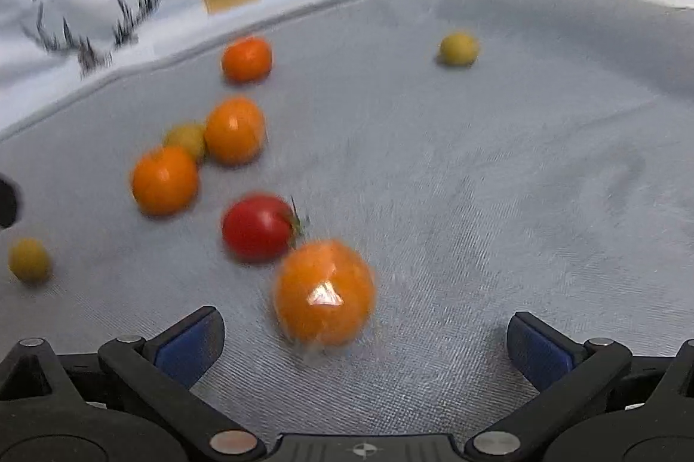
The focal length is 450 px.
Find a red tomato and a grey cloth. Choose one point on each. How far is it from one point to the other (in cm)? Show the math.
Red tomato: pixel (258, 227), depth ≈ 18.9 cm
Grey cloth: pixel (550, 178), depth ≈ 21.4 cm
Offset across the image ≈ 14.1 cm
Depth offset = 21.4 - 18.9 = 2.5 cm
Distance = √(offset across the image² + depth offset²) = √(14.1² + 2.5²) = 14.3 cm
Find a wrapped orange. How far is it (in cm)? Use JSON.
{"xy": [324, 293], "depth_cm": 15.1}
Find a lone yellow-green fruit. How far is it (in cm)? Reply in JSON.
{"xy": [458, 48], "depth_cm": 29.5}
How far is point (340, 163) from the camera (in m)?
0.24
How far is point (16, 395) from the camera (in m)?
0.06
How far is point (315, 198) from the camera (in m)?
0.22
